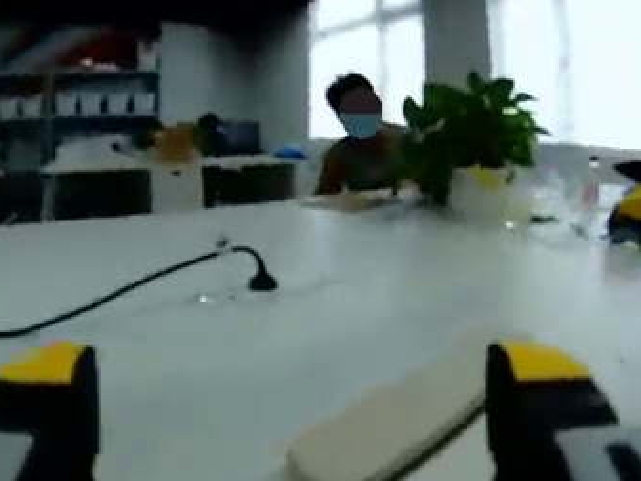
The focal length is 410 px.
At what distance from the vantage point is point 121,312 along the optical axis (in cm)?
43.3

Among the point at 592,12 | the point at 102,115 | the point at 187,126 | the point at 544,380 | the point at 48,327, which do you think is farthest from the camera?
the point at 102,115

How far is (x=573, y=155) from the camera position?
7.414 feet

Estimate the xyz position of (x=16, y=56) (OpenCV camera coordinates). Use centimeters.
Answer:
(-371.4, -208.0, 342.3)

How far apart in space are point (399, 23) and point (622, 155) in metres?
2.366

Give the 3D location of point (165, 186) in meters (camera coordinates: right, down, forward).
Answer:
(-1.143, -0.378, 2.768)

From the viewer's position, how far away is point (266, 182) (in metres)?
3.618

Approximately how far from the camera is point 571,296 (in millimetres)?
474

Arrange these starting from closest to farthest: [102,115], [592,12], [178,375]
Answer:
[178,375] → [592,12] → [102,115]

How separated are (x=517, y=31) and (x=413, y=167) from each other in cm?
221.2

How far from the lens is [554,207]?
1.111 m

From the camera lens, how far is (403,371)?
348mm

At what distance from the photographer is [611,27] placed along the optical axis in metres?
1.813

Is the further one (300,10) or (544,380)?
(300,10)

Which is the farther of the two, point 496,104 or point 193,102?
point 193,102

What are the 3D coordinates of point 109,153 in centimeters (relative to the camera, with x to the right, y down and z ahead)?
(-160.9, -61.9, 269.7)

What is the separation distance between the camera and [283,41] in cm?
476.8

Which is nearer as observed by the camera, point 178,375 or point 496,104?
point 178,375

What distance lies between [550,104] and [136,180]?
3.456 meters

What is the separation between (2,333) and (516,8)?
3.240m

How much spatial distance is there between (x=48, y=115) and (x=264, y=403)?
5.035 metres

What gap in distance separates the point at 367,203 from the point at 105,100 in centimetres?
443.1

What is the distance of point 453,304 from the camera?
489mm
